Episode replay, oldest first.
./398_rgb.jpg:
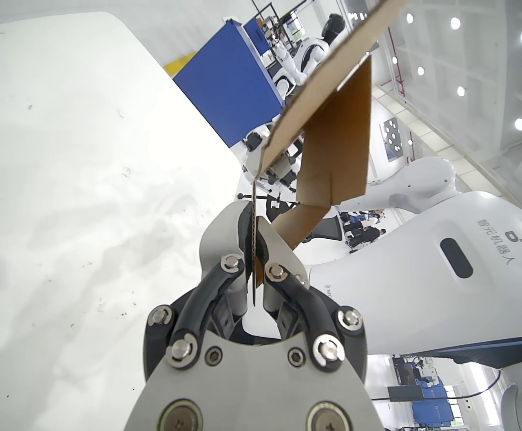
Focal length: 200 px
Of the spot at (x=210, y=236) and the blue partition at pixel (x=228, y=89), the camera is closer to the spot at (x=210, y=236).
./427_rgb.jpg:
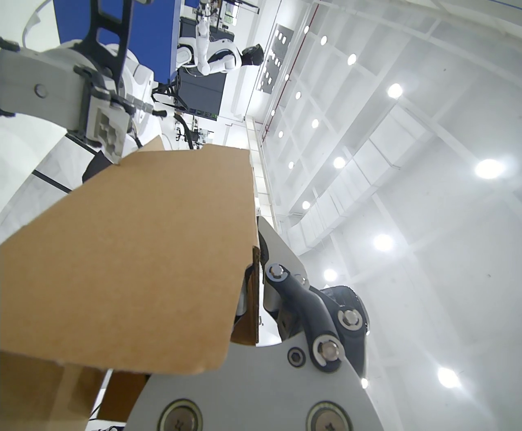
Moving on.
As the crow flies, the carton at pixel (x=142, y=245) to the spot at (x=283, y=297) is 2.4in.
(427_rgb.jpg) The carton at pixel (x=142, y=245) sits 3.1in from the camera.
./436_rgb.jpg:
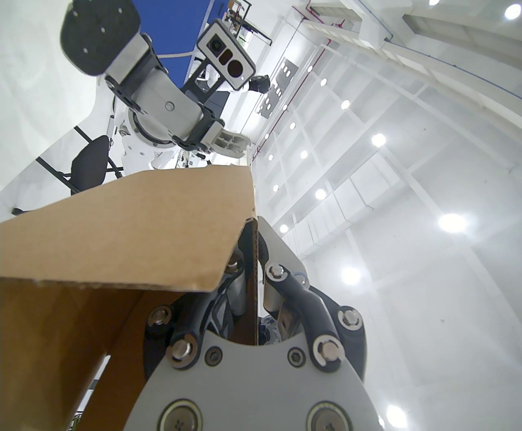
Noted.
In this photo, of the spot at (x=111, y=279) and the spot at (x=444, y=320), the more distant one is the spot at (x=444, y=320).
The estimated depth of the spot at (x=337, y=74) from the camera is 255.5in.
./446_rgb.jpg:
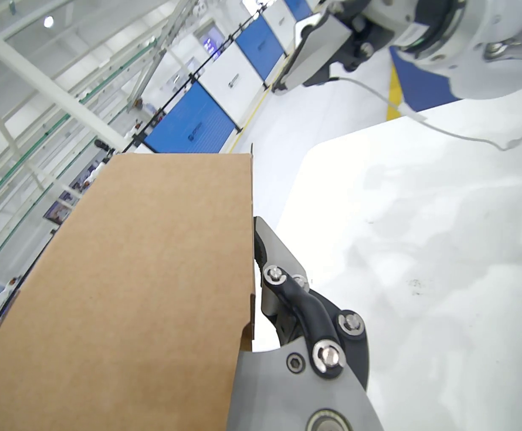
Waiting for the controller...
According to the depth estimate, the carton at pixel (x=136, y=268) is 2.5in from the camera.
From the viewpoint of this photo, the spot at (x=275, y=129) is 107.4in away.
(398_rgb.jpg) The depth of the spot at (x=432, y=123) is 195.3in.
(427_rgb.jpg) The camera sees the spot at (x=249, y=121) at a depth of 329.6in.
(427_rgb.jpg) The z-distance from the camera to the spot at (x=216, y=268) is 2.9in.
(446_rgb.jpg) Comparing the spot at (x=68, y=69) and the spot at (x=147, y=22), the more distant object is the spot at (x=147, y=22).
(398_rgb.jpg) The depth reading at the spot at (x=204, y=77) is 51.5in.
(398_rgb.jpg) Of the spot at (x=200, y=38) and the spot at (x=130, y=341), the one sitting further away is the spot at (x=200, y=38).
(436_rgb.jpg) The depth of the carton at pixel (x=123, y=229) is 3.1in.
